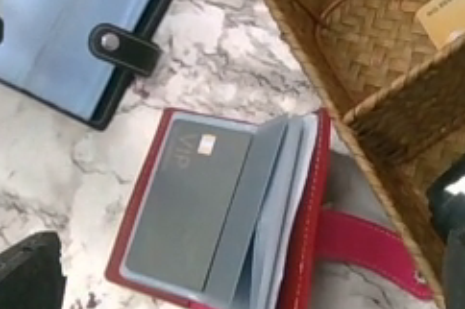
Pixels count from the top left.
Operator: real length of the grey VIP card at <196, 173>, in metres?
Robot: Measured along its longest side, the grey VIP card at <196, 173> is about 0.090 m.
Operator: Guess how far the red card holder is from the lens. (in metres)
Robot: In camera coordinates, the red card holder has a depth of 0.344 m.
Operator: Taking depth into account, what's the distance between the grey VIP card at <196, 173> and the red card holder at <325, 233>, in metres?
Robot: The distance of the grey VIP card at <196, 173> from the red card holder at <325, 233> is about 0.091 m.
